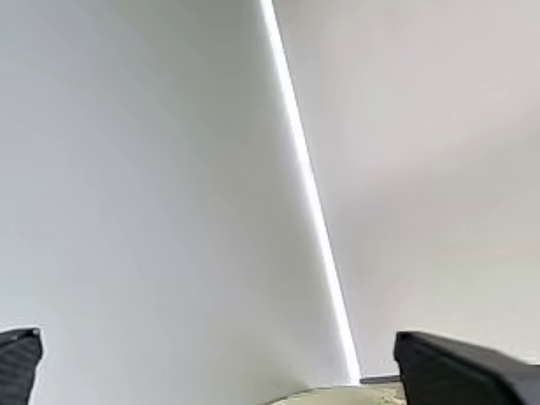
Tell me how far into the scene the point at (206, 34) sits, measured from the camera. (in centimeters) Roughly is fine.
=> Close to 114 centimeters.
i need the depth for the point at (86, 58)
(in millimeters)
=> Roughly 959 millimeters.
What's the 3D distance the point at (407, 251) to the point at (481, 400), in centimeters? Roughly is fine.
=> My estimate is 107 centimeters.
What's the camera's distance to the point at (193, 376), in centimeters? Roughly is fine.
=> Estimated at 94 centimeters.
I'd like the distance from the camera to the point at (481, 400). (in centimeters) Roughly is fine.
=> I'd estimate 7 centimeters.
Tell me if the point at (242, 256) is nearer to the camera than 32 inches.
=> no
